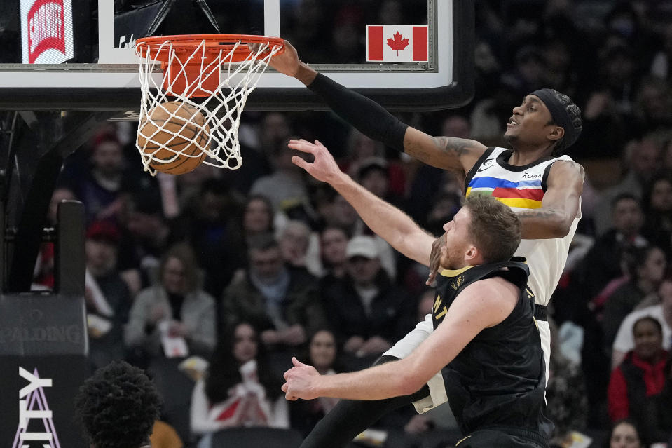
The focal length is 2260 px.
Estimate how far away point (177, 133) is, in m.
8.72
